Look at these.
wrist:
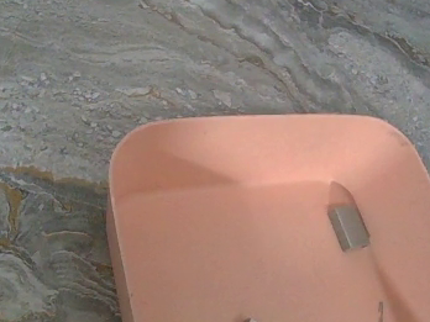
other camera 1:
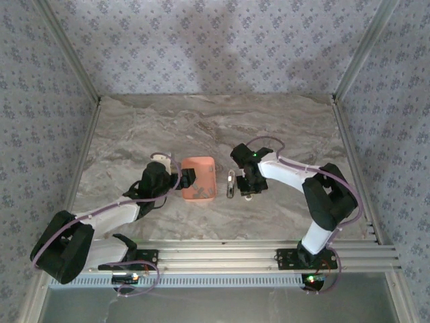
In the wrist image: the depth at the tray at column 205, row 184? approximately 20.2 centimetres
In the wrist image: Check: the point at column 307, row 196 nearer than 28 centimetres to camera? yes
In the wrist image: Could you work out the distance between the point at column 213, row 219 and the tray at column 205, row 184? approximately 1.5 centimetres
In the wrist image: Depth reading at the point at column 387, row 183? approximately 21.0 centimetres
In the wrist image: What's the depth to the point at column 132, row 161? approximately 16.8 centimetres
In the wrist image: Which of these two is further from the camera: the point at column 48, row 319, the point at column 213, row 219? the point at column 213, row 219
